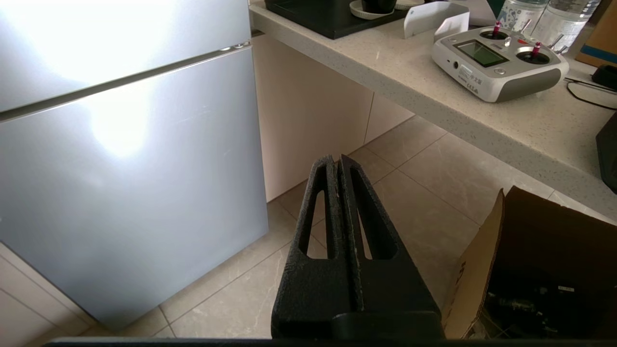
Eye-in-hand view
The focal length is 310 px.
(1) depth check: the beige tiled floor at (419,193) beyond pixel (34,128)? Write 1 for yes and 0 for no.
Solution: 1
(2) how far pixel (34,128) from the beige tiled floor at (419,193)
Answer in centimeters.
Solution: 138.7 cm.
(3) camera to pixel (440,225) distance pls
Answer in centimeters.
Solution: 136.2 cm.
